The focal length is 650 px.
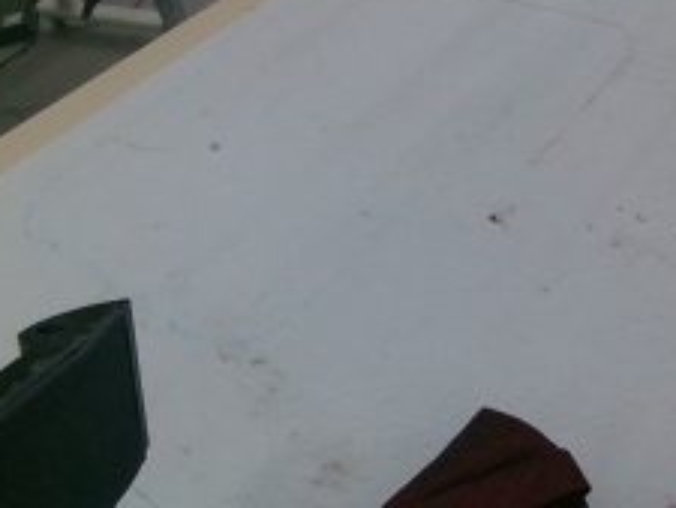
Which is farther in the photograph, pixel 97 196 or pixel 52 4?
pixel 52 4

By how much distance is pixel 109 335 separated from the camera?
0.084 meters

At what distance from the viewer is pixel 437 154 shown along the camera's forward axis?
313 millimetres

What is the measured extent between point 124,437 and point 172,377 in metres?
0.172

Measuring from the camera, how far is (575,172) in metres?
0.287

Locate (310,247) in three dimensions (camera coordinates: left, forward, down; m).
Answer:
(0.011, 0.287, -0.002)

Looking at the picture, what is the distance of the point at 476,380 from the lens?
22.5 centimetres

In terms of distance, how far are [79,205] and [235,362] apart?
0.141 m

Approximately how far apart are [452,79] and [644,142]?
0.356 feet

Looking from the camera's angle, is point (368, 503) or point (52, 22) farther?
point (52, 22)

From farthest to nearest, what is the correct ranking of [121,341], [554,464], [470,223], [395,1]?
[395,1]
[470,223]
[554,464]
[121,341]

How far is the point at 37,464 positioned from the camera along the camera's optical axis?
0.221 ft

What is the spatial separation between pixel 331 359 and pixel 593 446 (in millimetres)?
97

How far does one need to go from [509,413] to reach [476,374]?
0.063ft

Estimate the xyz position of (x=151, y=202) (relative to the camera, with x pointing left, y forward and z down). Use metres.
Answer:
(0.090, 0.329, -0.025)

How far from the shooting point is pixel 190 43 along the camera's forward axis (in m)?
0.470

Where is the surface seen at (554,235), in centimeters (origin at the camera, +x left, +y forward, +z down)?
(-9.0, 26.4, -0.7)

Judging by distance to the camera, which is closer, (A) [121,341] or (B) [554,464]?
(A) [121,341]

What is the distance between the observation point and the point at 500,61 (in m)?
0.357

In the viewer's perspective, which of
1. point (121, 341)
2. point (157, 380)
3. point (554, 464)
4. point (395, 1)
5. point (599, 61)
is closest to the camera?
point (121, 341)

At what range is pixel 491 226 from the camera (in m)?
0.275

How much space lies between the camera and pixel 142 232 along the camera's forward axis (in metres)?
0.315

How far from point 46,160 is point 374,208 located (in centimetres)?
19.3
